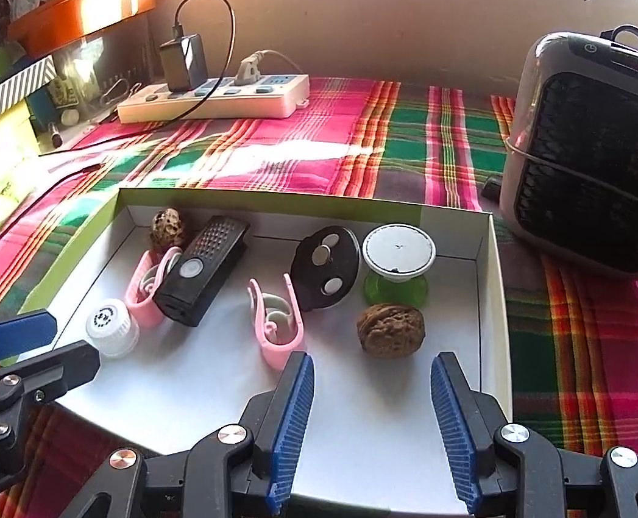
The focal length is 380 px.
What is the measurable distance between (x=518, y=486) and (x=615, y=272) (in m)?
0.179

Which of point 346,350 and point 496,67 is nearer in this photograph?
point 346,350

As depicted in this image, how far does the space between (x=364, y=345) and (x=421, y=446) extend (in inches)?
1.97

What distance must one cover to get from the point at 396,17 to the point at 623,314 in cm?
45.9

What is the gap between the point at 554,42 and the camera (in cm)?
13.8

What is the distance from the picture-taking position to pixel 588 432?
0.403 feet

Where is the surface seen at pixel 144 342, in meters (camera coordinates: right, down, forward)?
(-0.096, 0.044, 0.185)

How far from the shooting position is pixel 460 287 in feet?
0.625

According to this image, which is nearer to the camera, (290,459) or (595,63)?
(290,459)

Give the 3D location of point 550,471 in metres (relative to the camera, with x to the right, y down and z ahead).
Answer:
(0.046, 0.044, 0.057)

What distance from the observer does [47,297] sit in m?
0.179

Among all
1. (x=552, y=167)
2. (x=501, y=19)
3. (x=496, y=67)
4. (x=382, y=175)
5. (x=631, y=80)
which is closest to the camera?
(x=631, y=80)

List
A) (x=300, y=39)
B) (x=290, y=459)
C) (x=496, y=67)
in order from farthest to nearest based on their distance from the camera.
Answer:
(x=300, y=39), (x=496, y=67), (x=290, y=459)

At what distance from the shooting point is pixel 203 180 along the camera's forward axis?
0.959 feet

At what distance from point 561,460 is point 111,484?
0.099m

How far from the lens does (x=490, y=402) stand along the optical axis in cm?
8.5

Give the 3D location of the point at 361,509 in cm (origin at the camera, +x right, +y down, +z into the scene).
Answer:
(1.0, 7.6, 9.5)

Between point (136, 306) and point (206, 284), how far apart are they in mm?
42

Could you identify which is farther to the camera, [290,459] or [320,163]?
[320,163]

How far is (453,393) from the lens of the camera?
0.297 ft

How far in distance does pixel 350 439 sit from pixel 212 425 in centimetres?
6.2

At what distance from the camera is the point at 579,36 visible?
130 mm

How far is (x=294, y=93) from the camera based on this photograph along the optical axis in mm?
378
